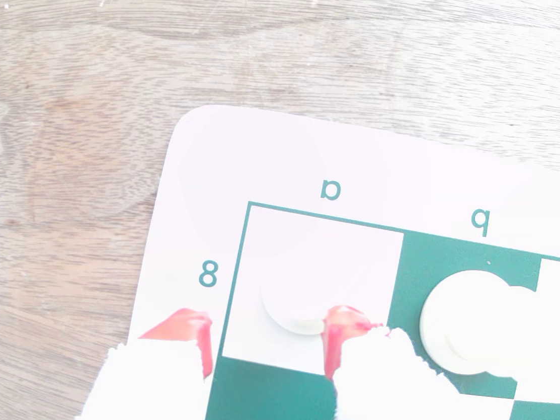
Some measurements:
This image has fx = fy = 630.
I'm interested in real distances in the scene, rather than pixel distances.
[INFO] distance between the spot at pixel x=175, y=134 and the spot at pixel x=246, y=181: 22 millimetres
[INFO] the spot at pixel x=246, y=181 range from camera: 150 millimetres
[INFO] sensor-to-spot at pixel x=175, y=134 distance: 152 millimetres
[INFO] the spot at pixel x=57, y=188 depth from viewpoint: 153 millimetres
